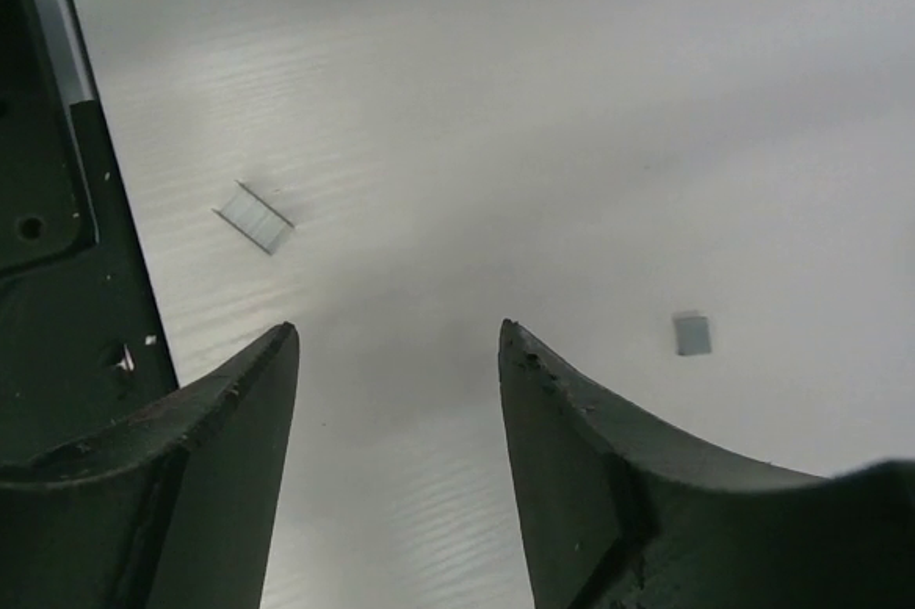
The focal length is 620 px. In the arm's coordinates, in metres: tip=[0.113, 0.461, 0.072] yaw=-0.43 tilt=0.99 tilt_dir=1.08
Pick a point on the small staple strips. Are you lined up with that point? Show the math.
Small staple strips: at (254, 218)
Going straight down, the gripper lands at: (383, 335)
Error right in the image: about -0.043 m
Error up in the image: about 0.039 m
Image right, in the arm's axes = (cos(yaw), sin(yaw)) = (cos(-0.43), sin(-0.43)) = (0.909, -0.417)
Image up, in the arm's axes = (-sin(yaw), cos(yaw)) = (0.417, 0.909)
Move = error right * image right + error up * image up = -0.043 * (0.909, -0.417) + 0.039 * (0.417, 0.909) = (-0.023, 0.053) m
Goal = tip + move = (0.113, 0.461) + (-0.023, 0.053) = (0.090, 0.514) m
Length of the move = sqrt((-0.023)^2 + 0.053^2) = 0.058 m
Lined up (within 0.02 m)? 0.058 >= 0.02, so no
